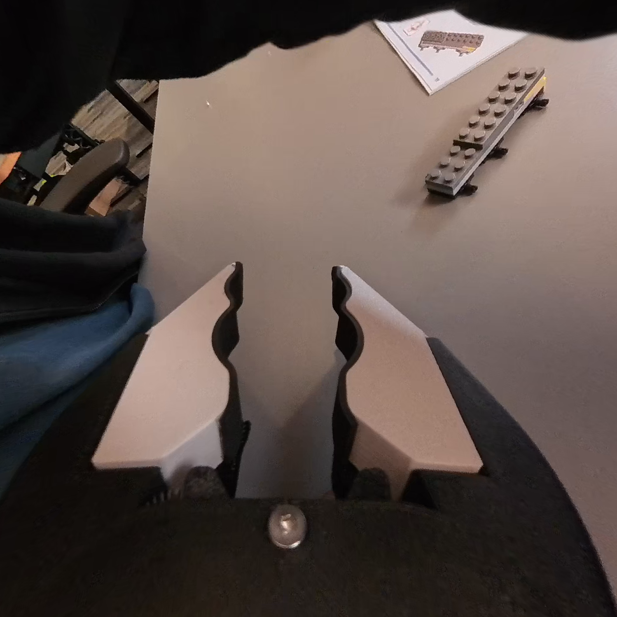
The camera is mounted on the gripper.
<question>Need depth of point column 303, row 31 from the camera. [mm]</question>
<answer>82 millimeters</answer>
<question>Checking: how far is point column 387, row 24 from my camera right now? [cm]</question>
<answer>27.1 centimeters</answer>
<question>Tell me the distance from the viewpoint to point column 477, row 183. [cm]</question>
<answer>17.4 centimeters</answer>
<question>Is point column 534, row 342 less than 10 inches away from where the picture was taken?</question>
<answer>yes</answer>
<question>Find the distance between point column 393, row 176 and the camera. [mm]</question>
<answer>203 millimeters</answer>
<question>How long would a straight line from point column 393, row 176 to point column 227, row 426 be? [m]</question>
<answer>0.182 meters</answer>
